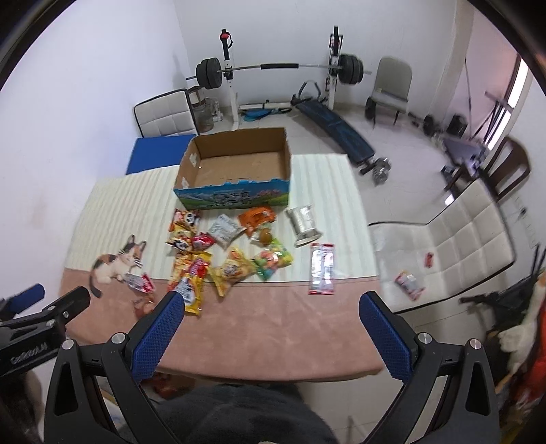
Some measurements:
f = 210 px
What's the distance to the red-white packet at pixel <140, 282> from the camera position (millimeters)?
It's 501 millimeters away.
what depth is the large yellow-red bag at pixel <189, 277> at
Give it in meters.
Depth: 0.489 meters.
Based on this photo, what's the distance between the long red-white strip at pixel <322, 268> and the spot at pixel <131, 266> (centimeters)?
57.4 centimeters
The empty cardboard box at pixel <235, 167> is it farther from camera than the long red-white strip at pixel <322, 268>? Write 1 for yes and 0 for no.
1
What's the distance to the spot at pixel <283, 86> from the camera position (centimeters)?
Roughly 184.0 centimeters from the viewpoint.
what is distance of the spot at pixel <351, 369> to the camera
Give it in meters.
I'd say 0.394 meters.
